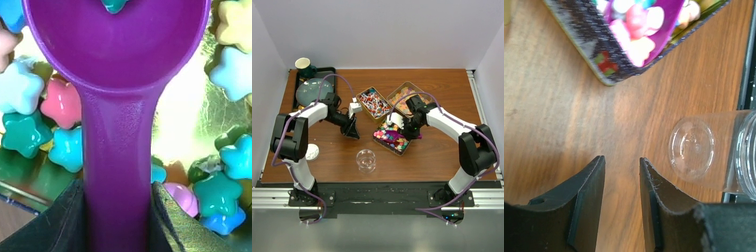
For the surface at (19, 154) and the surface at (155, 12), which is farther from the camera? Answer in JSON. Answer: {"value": "surface at (19, 154)"}
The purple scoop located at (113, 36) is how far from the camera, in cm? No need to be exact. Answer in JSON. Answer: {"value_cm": 13}
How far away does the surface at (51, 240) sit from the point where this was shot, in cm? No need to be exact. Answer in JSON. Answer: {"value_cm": 9}
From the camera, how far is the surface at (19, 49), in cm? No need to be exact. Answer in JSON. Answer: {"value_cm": 16}
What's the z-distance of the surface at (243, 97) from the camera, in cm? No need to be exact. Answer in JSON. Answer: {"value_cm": 18}
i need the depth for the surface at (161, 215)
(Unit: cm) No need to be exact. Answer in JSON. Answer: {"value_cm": 11}
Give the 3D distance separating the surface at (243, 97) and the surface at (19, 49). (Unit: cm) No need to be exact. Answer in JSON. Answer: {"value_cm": 11}
